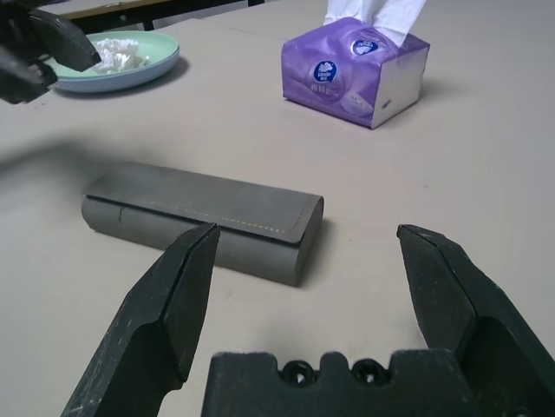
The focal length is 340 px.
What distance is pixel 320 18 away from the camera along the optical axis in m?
0.715

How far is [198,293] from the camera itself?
10.1 cm

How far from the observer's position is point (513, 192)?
245 millimetres

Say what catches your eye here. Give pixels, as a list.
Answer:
- case (209, 218)

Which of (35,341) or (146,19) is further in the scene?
(146,19)

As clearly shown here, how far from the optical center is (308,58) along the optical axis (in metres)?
0.341

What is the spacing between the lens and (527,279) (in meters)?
0.186

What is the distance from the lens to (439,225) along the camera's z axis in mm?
223

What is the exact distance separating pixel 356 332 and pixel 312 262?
5.0cm

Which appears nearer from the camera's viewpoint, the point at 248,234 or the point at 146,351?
the point at 146,351

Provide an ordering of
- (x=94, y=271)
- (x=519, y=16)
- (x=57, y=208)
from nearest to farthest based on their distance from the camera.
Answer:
(x=94, y=271) → (x=57, y=208) → (x=519, y=16)

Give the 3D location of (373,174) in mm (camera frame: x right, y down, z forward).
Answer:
(79, -27, 272)

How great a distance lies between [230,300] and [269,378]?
0.435 feet

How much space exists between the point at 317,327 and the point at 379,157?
0.560ft

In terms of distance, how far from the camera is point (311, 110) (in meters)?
0.367

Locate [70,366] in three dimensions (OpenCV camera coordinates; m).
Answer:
(-0.096, 0.075, 0.160)

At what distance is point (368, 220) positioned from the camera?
0.755 ft

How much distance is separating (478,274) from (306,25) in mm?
694
